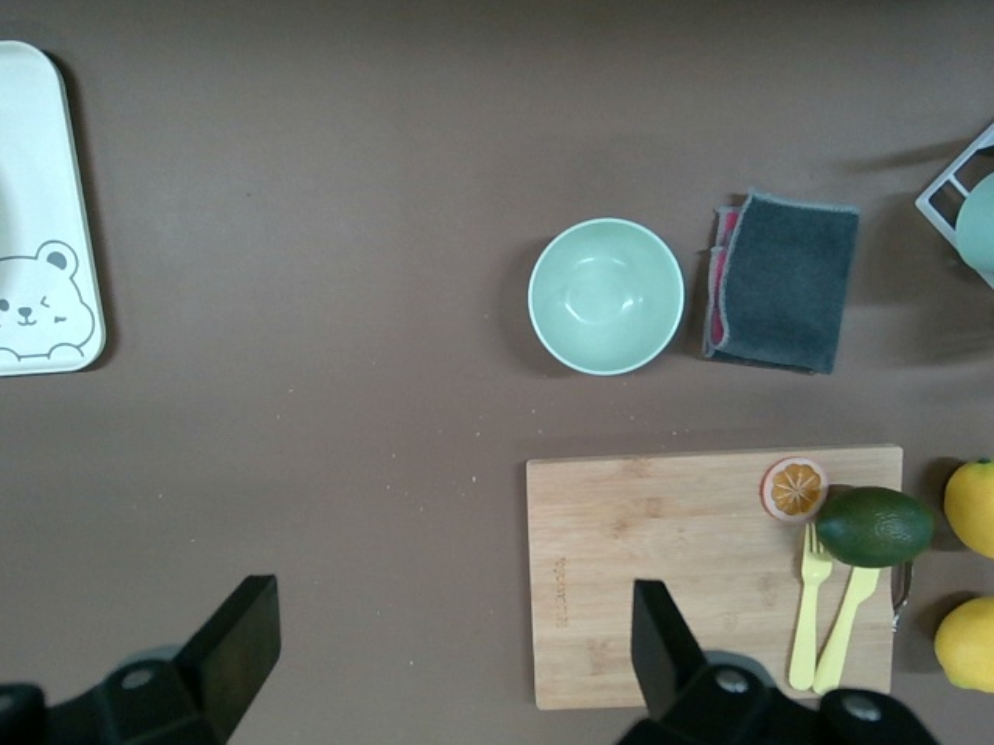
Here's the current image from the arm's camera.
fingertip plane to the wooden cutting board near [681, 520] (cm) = 35
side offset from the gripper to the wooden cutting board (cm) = right 17
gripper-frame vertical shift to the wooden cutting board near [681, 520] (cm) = down 11
